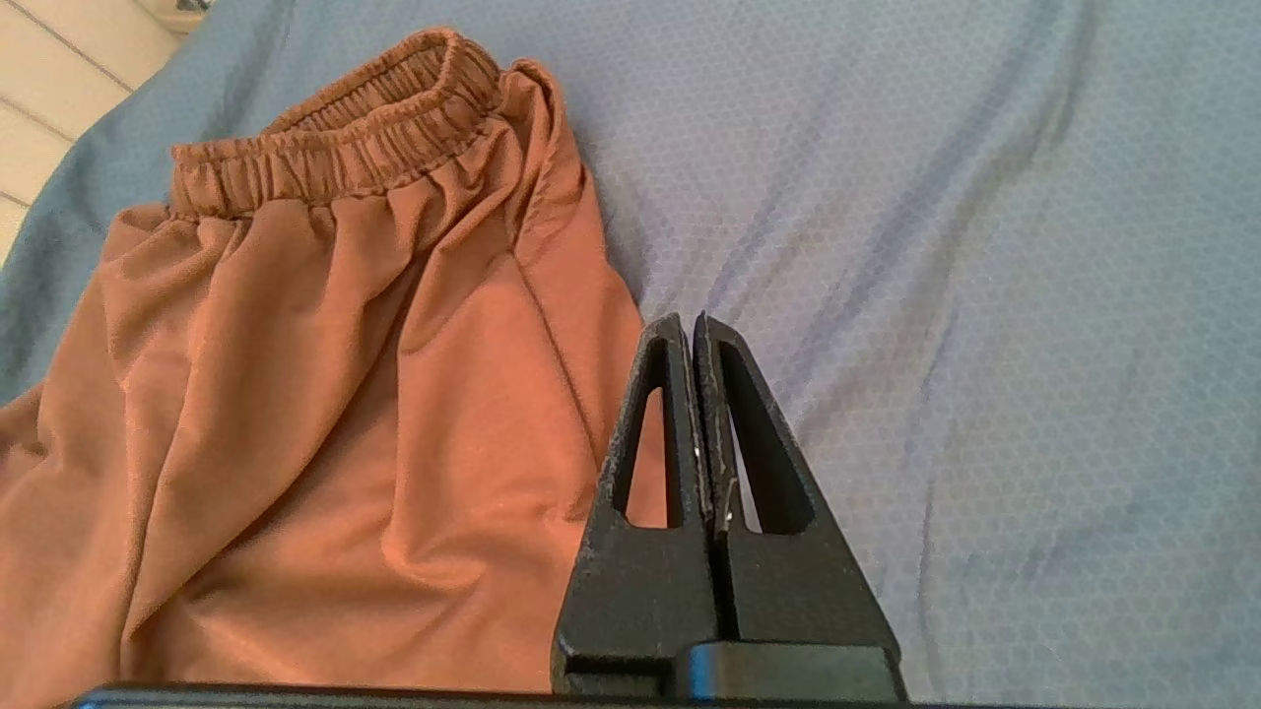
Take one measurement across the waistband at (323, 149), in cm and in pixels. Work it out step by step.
Real size ≈ 17.9 cm
Endpoints: (181, 216), (498, 68)
Apparent size = √((498 − 181)² + (216 − 68)²) = 350 px
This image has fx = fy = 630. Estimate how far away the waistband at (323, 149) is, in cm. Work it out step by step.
Depth = focal length × real size / apparent size = 630 × 17.9 / 350 = 32.2 cm
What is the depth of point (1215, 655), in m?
0.23
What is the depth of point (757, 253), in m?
0.33
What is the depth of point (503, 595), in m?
0.29
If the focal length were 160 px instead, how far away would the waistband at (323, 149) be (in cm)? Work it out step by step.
Depth = focal length × real size / apparent size = 160 × 17.9 / 350 = 8.2 cm
